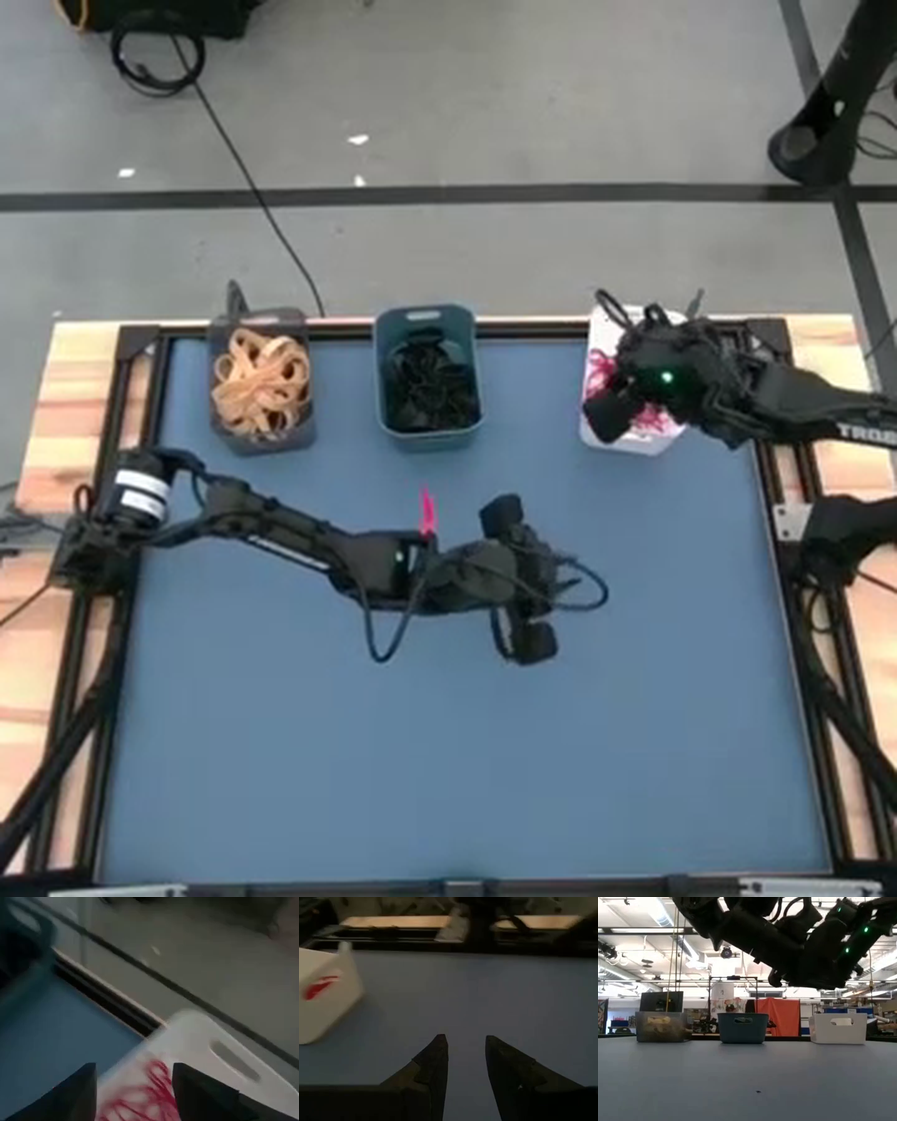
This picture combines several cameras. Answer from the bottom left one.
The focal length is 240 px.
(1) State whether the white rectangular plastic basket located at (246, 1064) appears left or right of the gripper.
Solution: Right.
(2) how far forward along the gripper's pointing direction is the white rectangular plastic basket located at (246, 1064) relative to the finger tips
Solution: Around 110 millimeters.
